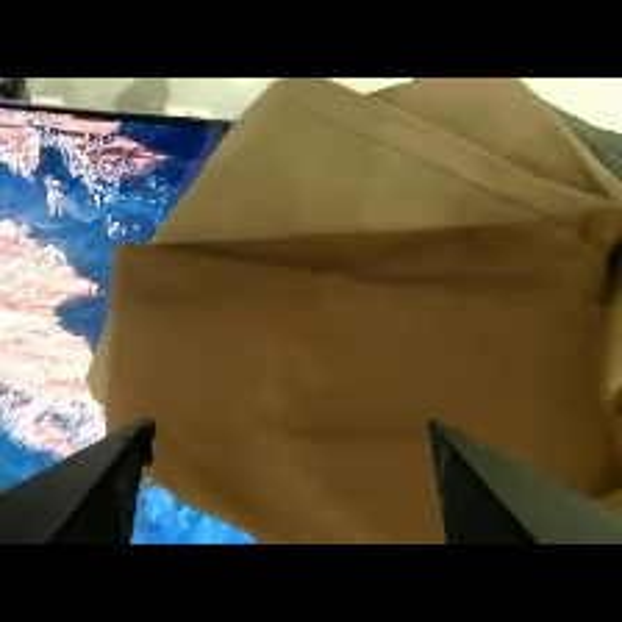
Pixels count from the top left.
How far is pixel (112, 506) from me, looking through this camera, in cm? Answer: 13.8 centimetres.
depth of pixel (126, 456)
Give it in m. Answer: 0.142 metres.
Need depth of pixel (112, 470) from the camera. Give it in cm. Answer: 13.5 centimetres.
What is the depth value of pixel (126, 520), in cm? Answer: 14.9 centimetres.
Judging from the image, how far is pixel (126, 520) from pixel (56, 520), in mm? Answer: 40 millimetres.
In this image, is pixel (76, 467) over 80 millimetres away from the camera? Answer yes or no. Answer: Yes.
